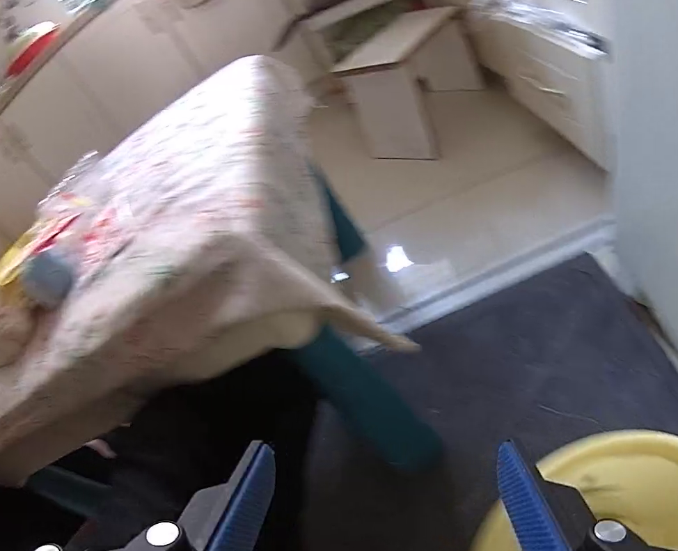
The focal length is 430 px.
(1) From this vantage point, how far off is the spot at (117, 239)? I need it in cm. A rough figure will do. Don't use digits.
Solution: thirty-four centimetres
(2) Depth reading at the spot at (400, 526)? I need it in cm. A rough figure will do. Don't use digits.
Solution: forty-eight centimetres
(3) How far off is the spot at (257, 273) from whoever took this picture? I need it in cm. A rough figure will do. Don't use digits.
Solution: twenty-two centimetres
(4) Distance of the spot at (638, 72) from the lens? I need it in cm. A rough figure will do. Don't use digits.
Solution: twenty-seven centimetres
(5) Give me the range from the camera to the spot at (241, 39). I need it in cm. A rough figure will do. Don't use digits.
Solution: one hundred twenty-five centimetres
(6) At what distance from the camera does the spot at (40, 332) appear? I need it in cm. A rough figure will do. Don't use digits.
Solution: thirty-two centimetres
